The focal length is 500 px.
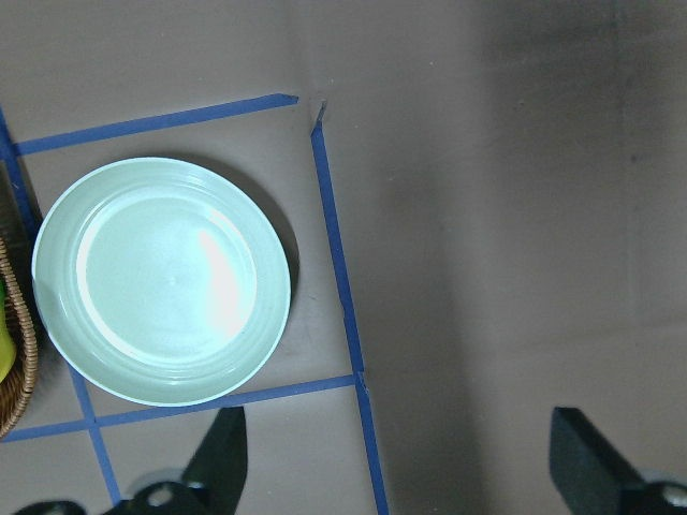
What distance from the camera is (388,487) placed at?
464 millimetres

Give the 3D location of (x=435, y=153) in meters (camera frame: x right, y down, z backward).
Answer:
(0.064, -0.081, -0.393)

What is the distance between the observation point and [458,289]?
0.420 meters

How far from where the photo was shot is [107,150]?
387mm

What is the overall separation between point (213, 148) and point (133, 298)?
0.458 feet

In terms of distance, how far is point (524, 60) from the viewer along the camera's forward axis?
0.377m

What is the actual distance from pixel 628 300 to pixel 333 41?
322 millimetres

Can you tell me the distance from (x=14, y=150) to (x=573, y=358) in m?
0.488

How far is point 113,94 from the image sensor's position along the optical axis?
0.377 metres

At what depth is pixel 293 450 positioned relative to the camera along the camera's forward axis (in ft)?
1.488

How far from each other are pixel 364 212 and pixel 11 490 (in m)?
0.413

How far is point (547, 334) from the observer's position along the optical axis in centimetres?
43.1

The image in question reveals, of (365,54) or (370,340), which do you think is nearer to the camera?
(365,54)

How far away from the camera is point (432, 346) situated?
432 millimetres

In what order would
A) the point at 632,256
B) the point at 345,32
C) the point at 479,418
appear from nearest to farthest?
the point at 345,32 → the point at 632,256 → the point at 479,418

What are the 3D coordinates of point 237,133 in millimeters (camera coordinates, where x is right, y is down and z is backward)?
(-89, -95, -386)

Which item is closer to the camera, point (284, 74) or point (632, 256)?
point (284, 74)

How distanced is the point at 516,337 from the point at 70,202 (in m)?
0.375

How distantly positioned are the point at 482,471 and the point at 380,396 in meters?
0.124

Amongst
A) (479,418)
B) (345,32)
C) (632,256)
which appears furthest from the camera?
(479,418)

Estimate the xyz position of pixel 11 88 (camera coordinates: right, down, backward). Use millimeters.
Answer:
(-256, -127, -374)

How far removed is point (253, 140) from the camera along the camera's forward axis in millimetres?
388

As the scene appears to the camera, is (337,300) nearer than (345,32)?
No
